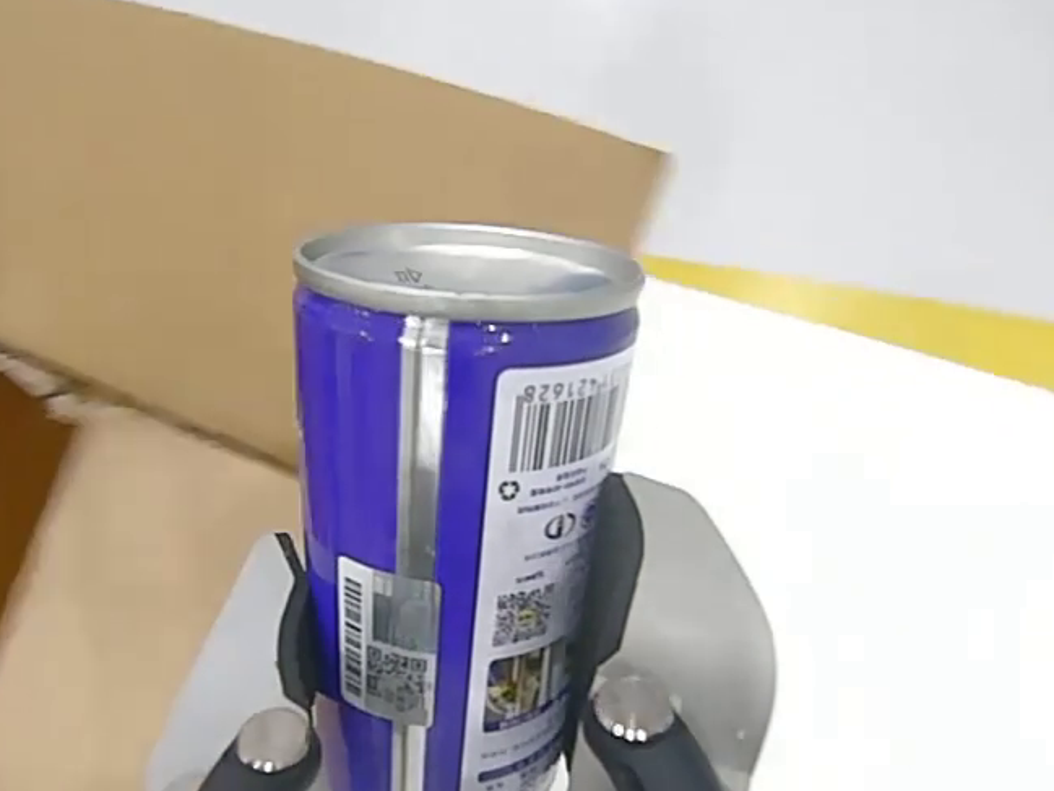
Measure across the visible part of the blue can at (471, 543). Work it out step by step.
Actual size ~ 3.7 cm
Endpoints: (305, 538), (588, 548)
Size in pixels = sqrt((588 - 305)**2 + (548 - 538)**2) = 283 px
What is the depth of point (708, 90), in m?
1.032
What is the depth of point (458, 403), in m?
0.089
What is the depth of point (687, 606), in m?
0.093
